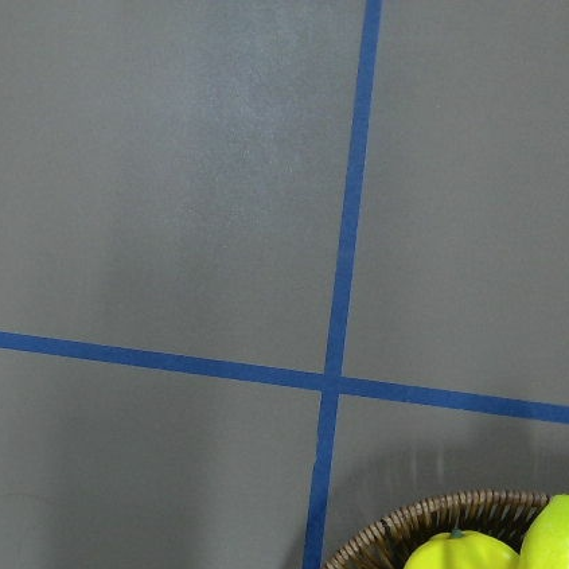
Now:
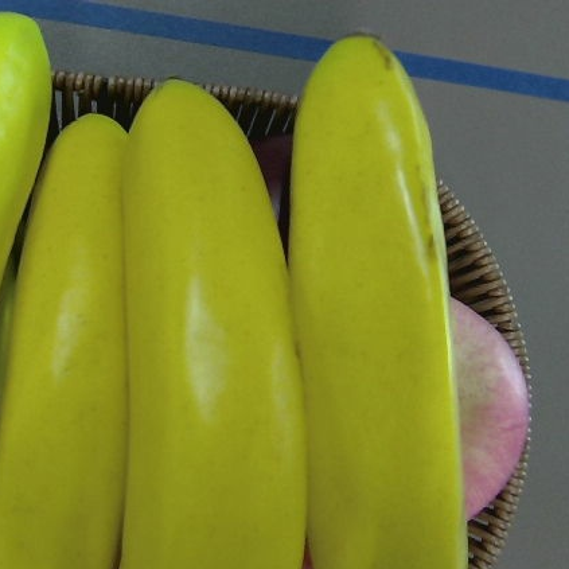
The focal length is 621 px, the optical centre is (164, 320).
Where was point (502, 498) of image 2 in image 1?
out of view
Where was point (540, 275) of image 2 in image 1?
out of view
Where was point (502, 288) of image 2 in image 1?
out of view
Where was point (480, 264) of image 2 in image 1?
out of view
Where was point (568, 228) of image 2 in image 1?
out of view
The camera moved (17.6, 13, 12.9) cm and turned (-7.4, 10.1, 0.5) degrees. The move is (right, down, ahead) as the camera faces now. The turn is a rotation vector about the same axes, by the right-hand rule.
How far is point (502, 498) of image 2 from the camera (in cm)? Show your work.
In image 1: out of view, so can't triangulate
Estimated depth ≈ 22.7 cm
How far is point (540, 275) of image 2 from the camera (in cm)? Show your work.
In image 1: out of view, so can't triangulate
Estimated depth ≈ 27.9 cm
